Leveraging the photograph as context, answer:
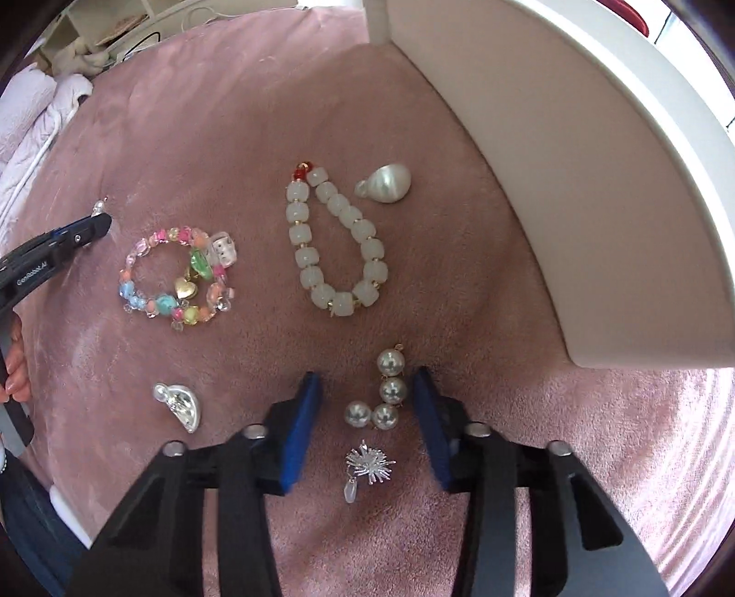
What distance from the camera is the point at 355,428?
0.359 ft

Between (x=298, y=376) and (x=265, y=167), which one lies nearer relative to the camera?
(x=298, y=376)

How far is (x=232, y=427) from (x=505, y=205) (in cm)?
17.2

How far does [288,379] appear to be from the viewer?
11.6 centimetres

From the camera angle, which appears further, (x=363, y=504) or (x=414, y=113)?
(x=414, y=113)

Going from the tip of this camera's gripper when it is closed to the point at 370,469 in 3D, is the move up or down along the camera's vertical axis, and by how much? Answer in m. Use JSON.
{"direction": "down", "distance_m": 0.032}

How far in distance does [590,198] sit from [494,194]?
6.7 centimetres

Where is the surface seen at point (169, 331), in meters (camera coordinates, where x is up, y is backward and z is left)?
(-0.014, -0.124, 0.106)

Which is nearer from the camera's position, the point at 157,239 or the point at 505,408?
the point at 505,408

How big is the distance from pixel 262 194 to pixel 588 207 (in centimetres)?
14.8

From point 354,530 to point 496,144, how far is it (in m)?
0.192

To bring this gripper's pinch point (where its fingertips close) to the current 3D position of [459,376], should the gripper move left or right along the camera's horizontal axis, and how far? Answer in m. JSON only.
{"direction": "right", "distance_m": 0.037}

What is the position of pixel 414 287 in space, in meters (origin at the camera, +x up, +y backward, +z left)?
(0.008, -0.120, -0.020)

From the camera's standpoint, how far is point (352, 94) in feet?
0.487

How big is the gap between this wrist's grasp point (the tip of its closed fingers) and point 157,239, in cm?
14.9

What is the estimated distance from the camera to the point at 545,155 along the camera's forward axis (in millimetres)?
79

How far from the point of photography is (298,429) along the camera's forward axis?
3.13 inches

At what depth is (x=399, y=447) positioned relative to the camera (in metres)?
0.105

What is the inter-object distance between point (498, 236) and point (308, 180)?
98 millimetres

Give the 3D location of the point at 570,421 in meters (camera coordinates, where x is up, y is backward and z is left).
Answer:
(-0.055, -0.099, -0.095)

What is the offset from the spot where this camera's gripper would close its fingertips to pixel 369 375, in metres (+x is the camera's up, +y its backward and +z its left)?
(0.007, 0.015, 0.000)

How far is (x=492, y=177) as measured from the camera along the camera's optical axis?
0.129 metres

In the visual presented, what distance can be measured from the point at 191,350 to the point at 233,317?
0.030 metres

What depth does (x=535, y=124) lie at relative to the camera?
7.4 cm

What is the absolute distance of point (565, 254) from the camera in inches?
3.59
